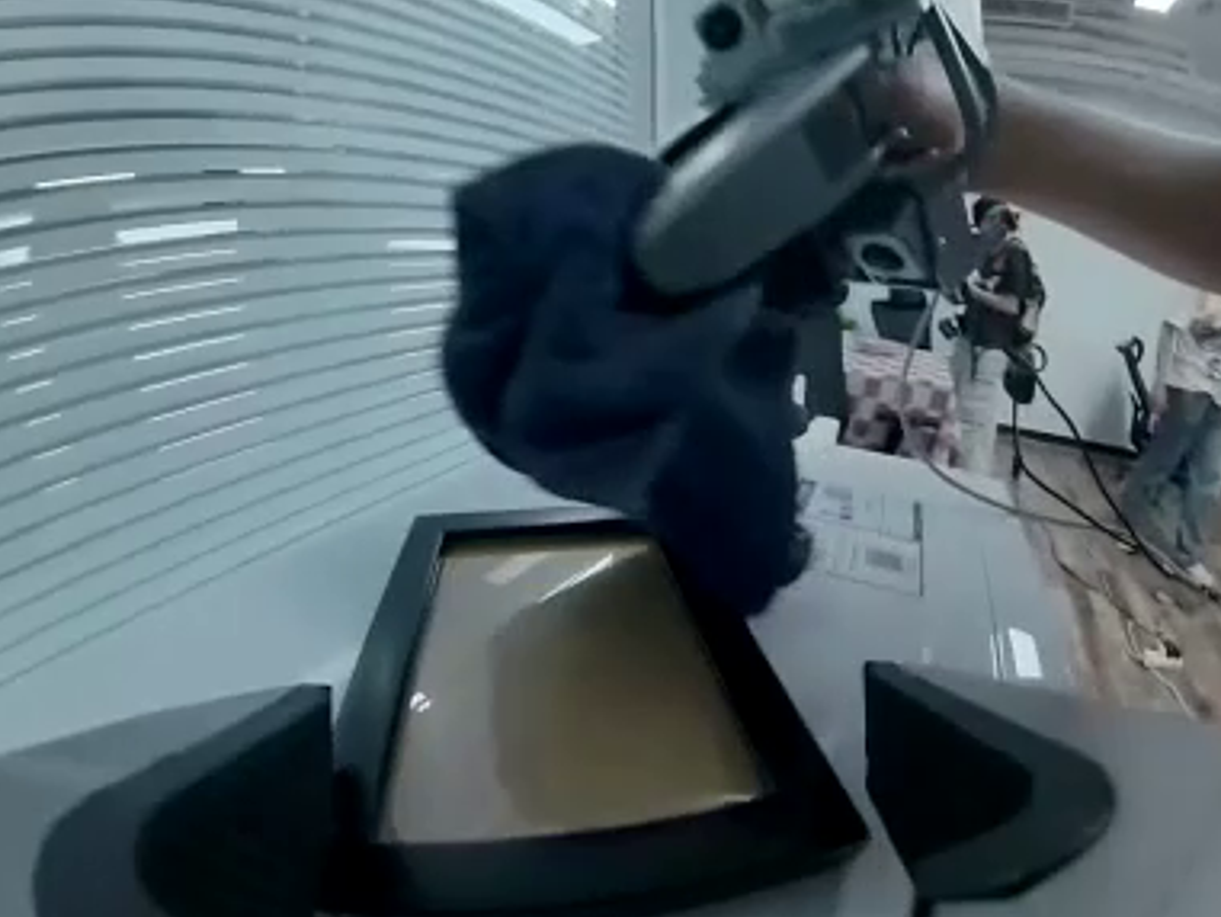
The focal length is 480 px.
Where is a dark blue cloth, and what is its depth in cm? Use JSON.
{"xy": [648, 408], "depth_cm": 12.2}
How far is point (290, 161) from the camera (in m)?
0.309
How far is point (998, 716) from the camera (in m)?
0.061
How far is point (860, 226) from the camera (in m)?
0.162
